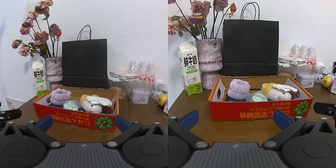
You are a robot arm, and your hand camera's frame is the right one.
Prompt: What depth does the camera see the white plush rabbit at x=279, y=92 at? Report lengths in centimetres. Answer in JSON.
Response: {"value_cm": 39.2}

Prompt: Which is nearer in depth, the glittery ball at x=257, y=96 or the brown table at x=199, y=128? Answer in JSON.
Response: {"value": "brown table"}

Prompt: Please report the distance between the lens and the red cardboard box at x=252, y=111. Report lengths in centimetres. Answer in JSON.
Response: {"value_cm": 33.1}

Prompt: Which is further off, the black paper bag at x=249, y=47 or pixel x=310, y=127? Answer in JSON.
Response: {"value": "black paper bag at x=249, y=47"}

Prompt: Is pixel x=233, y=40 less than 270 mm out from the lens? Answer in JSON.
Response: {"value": false}

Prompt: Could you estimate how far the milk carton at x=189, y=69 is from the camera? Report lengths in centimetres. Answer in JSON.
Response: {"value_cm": 43.6}

